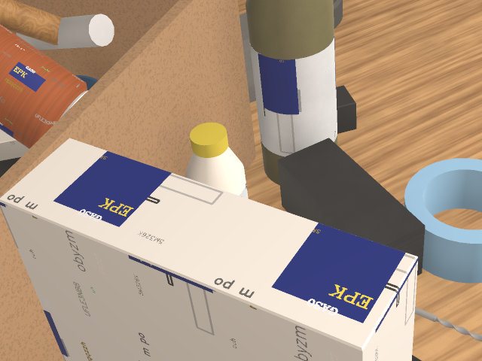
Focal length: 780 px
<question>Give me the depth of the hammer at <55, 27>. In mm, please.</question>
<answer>approximately 672 mm</answer>
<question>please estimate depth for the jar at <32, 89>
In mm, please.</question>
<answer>approximately 573 mm</answer>
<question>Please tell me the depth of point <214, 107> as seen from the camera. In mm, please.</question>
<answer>approximately 703 mm</answer>
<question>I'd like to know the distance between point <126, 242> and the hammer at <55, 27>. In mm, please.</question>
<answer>approximately 376 mm</answer>
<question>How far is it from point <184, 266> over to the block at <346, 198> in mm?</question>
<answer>approximately 356 mm</answer>
